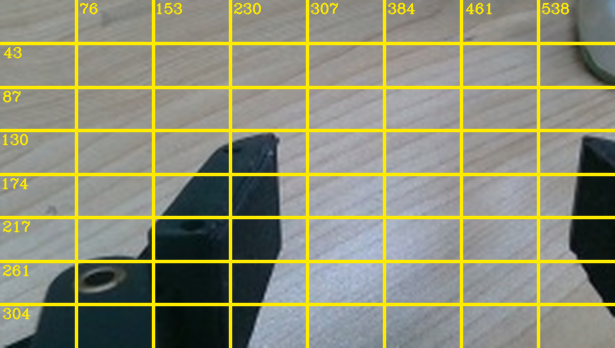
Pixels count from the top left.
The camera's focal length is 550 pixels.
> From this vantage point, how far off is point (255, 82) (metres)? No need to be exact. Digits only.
0.19
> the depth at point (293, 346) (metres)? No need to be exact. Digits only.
0.13
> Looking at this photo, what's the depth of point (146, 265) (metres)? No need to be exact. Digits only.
0.07
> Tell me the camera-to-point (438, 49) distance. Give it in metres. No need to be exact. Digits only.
0.21
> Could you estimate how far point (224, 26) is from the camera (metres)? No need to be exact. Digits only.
0.21
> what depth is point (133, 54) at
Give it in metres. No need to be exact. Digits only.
0.20
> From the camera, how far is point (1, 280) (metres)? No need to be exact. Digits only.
0.14
